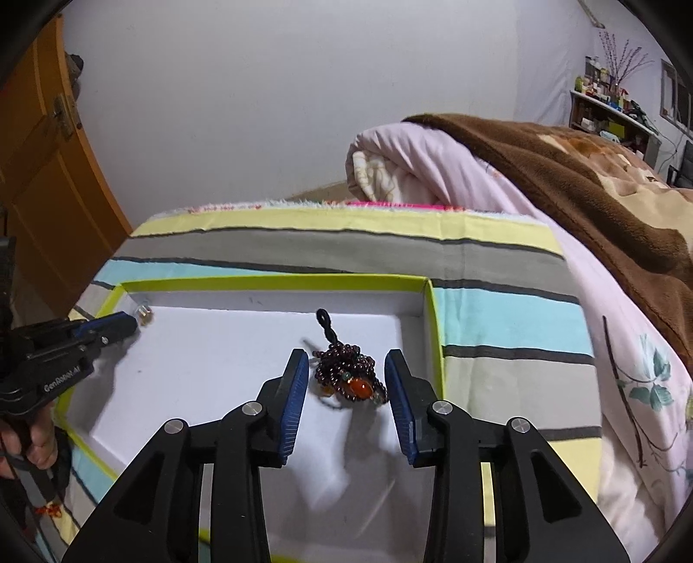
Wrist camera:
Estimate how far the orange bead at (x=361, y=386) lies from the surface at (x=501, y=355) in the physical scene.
roughly 3.4 in
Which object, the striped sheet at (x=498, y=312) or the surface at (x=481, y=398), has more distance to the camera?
the striped sheet at (x=498, y=312)
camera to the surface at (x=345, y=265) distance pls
roughly 8.3 in
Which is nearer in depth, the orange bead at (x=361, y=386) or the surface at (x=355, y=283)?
the orange bead at (x=361, y=386)
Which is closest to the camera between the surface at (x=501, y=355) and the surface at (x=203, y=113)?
the surface at (x=501, y=355)
